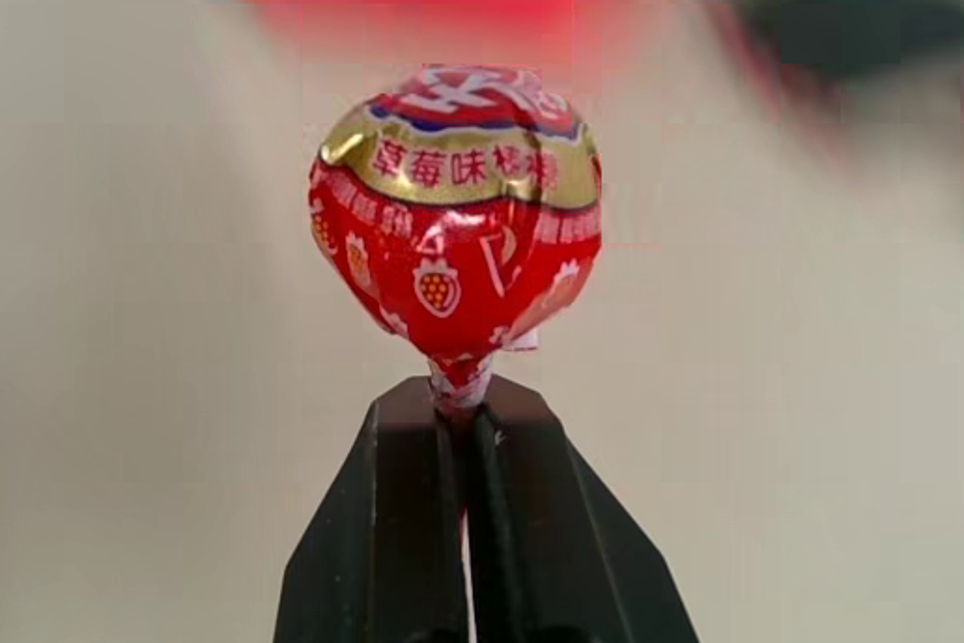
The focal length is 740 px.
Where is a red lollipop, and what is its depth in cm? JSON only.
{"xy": [456, 214], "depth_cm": 7.0}
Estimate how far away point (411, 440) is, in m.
0.077
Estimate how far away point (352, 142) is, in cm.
7.6
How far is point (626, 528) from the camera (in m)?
0.068
